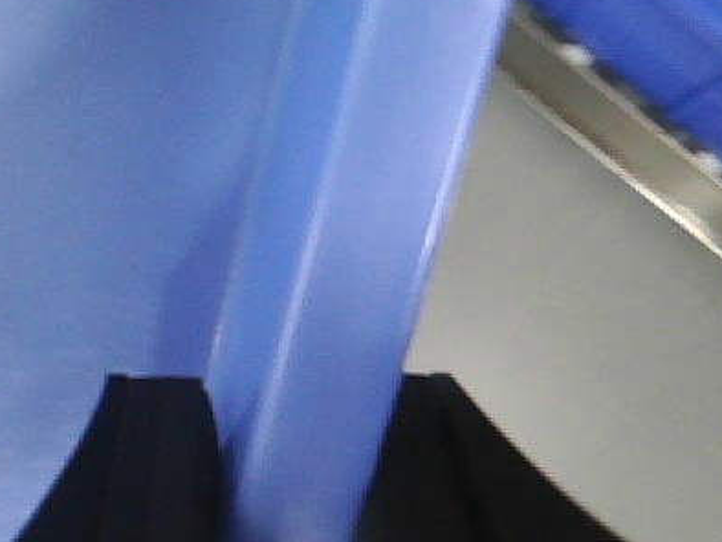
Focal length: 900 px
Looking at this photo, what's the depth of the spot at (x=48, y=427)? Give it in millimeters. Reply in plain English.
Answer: Seen from the camera, the spot at (x=48, y=427) lies at a depth of 187 millimetres.
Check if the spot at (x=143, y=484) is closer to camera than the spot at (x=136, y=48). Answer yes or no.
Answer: yes
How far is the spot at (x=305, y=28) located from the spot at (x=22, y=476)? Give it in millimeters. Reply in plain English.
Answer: Taking depth into account, the spot at (x=305, y=28) and the spot at (x=22, y=476) are 107 millimetres apart.
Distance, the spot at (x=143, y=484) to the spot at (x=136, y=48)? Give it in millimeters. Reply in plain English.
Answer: The direct distance between the spot at (x=143, y=484) and the spot at (x=136, y=48) works out to 116 millimetres.
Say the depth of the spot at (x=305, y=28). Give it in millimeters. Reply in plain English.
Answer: The spot at (x=305, y=28) lies at roughly 160 millimetres from the camera.
